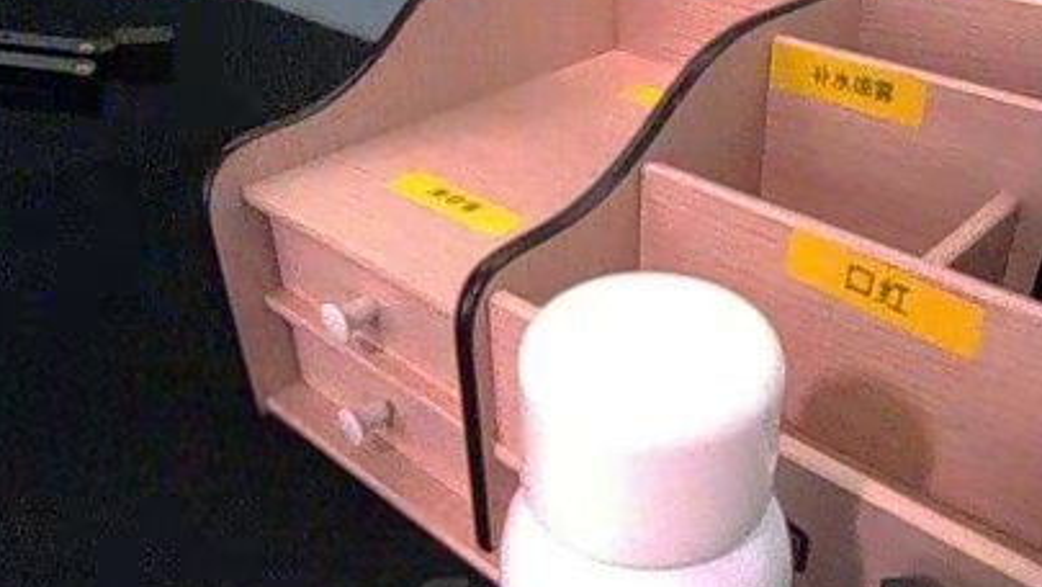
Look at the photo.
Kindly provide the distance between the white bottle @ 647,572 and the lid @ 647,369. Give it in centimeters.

About 3 centimeters.

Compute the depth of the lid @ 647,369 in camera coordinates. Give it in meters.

About 0.13 meters.

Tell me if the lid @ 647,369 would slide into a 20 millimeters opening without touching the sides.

No.

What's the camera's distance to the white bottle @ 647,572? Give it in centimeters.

About 13 centimeters.

